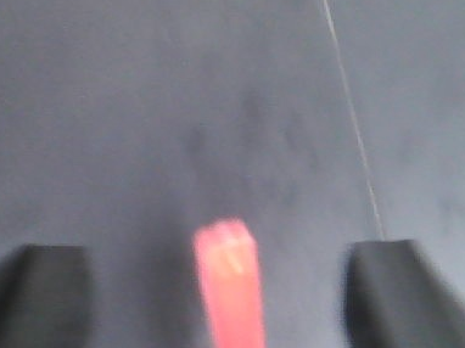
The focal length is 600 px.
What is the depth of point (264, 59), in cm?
22.5
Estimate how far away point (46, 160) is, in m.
0.208
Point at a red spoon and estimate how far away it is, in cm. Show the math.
Location: (236, 286)
Opposite edges: (213, 338), (263, 331)
Size in pixels = sqrt((263 - 213)**2 + (338 - 331)**2) = 50 px
Actual size ~ 1.1 cm
Distance = focal length * actual size / size in pixels = 600 * 1.1 / 50 = 13.2 cm
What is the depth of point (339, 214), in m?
0.209
